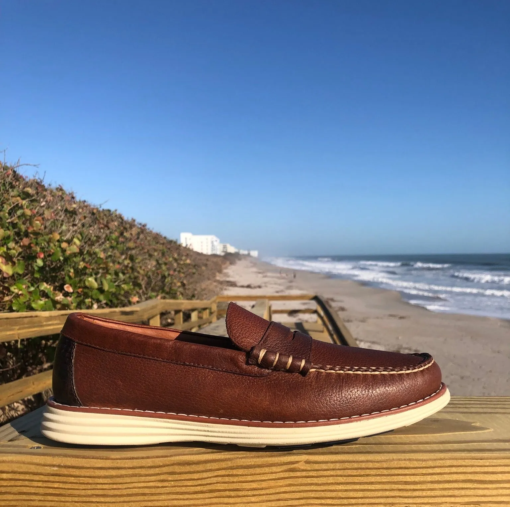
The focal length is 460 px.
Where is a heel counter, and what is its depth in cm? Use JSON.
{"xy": [64, 373], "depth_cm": 35.3}
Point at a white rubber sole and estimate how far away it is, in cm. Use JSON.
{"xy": [215, 431], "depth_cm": 33.4}
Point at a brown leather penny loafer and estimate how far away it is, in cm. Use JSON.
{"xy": [228, 386], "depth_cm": 33.0}
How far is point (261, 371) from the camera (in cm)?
33.0
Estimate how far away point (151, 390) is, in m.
0.336
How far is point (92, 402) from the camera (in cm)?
34.5
